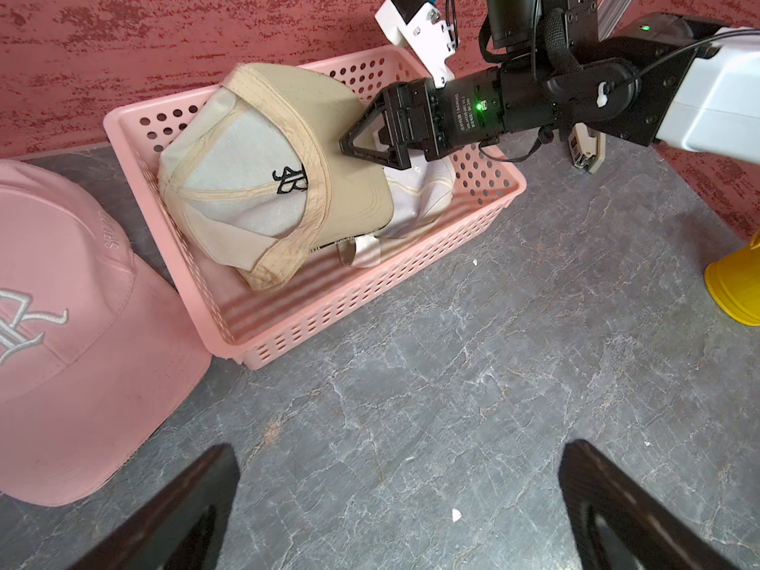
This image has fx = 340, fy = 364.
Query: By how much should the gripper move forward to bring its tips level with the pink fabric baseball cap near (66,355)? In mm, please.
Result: About 127mm along the axis.
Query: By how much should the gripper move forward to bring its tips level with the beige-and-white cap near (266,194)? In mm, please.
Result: About 281mm along the axis.
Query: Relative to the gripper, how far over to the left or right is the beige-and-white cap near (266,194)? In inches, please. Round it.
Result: 5in to the left to line up with the beige-and-white cap near (266,194).
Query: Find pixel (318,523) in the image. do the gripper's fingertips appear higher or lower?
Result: In the image, the gripper's fingertips appear higher than pixel (318,523).
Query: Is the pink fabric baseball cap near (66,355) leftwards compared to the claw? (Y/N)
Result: Y
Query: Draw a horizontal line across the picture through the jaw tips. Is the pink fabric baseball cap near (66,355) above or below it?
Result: In the picture, the pink fabric baseball cap near (66,355) is above the jaw tips.
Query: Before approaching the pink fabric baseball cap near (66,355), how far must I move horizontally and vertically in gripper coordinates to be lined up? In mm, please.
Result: To center the pink fabric baseball cap near (66,355) on the tool axis, the gripper moves 237mm to the left and 74mm down.
